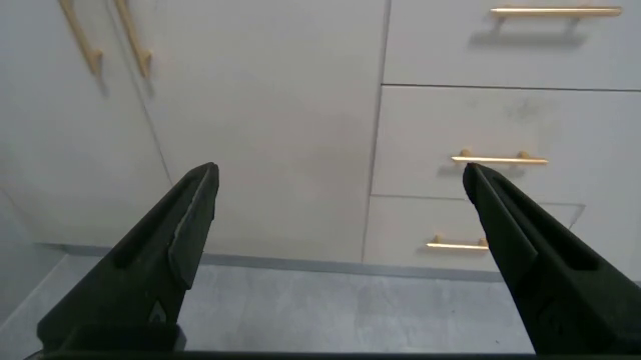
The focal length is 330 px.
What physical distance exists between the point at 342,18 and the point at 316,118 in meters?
0.145

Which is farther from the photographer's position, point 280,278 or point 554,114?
point 280,278

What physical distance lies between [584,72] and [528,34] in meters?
0.101

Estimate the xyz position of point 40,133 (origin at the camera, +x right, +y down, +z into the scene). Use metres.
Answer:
(-0.490, -0.086, 0.572)

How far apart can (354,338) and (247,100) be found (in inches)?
20.19

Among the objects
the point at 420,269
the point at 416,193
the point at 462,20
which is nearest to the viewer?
the point at 462,20

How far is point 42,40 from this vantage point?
1.537 ft

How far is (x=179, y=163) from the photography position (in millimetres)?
581

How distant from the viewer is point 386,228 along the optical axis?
24.66 inches

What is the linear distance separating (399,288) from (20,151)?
2.628 feet

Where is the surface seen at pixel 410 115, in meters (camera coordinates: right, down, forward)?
(0.132, -0.099, 0.487)

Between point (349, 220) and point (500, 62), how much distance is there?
350 millimetres

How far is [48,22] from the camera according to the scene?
45.1cm

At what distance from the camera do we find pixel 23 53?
1.584 ft

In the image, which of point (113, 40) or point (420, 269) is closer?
point (113, 40)

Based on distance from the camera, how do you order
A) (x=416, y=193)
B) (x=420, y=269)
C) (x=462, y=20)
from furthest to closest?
(x=420, y=269)
(x=416, y=193)
(x=462, y=20)

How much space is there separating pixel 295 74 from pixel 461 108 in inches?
9.54

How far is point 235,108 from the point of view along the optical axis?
505mm

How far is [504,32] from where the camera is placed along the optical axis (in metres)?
0.411

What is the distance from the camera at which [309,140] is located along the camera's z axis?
52.7cm

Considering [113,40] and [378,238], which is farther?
[378,238]

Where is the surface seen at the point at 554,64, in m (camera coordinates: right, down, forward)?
(0.307, -0.156, 0.432)

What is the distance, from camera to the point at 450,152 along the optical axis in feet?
1.703
